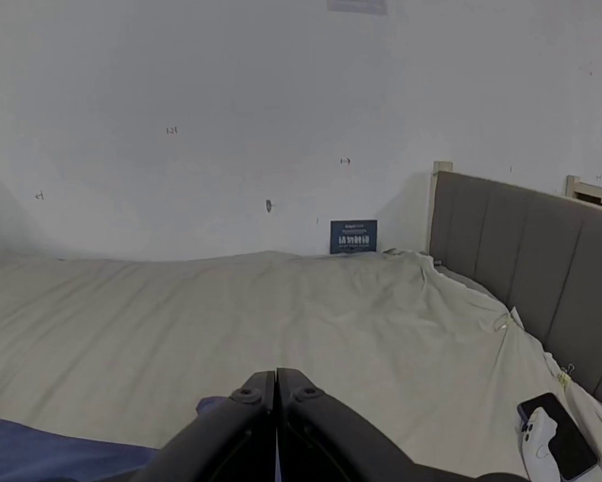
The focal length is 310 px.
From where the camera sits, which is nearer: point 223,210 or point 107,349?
point 107,349

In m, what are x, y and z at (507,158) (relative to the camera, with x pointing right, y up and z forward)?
(0.923, 0.358, 1.180)

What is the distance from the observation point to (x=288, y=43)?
0.988 m

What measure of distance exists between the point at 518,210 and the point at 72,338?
998 mm

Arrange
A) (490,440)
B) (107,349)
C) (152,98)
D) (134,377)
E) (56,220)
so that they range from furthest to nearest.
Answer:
(56,220), (152,98), (107,349), (134,377), (490,440)

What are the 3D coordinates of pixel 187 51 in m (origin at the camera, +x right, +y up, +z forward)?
(-0.403, 0.689, 0.960)

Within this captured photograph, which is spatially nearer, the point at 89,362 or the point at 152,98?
the point at 89,362

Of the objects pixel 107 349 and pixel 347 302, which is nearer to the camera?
pixel 107 349

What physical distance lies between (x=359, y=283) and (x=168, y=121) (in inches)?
34.07

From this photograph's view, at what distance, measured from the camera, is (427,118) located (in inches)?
43.51

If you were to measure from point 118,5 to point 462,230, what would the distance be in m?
1.460

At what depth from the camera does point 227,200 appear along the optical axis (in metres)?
1.132

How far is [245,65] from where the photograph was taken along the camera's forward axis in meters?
0.998

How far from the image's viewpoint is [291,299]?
77.0 centimetres

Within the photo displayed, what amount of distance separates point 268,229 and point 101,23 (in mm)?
1089

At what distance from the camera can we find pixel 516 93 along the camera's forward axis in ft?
3.595

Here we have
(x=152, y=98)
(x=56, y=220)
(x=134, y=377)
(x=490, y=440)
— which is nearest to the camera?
(x=490, y=440)

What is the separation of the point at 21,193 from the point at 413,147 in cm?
169.0

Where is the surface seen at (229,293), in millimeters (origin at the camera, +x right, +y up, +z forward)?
(-187, -139, 802)

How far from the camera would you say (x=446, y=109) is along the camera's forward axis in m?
1.099

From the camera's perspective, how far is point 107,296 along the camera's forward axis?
0.747m

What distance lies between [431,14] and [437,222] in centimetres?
85.1

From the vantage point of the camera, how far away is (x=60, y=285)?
78.3 centimetres
